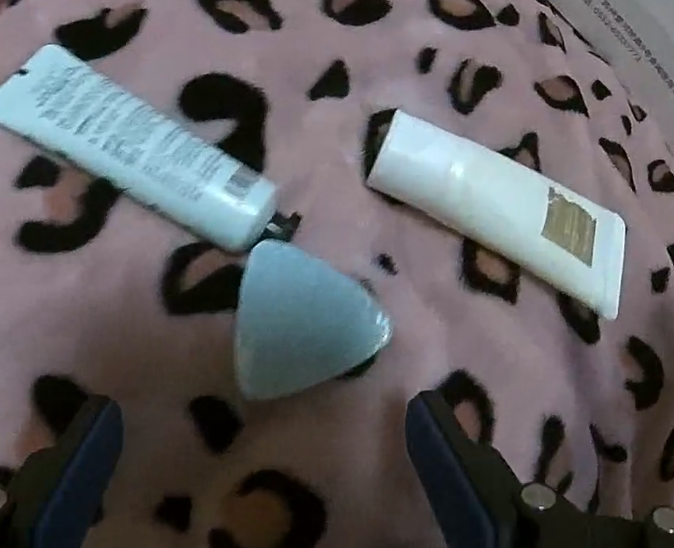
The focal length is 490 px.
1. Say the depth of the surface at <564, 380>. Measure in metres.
0.17 metres
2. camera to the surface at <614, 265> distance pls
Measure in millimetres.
164 millimetres
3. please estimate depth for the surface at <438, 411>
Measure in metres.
0.11 metres
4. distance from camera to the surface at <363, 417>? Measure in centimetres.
14 centimetres
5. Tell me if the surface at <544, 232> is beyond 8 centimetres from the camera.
yes
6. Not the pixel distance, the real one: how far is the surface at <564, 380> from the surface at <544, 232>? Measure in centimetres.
6 centimetres
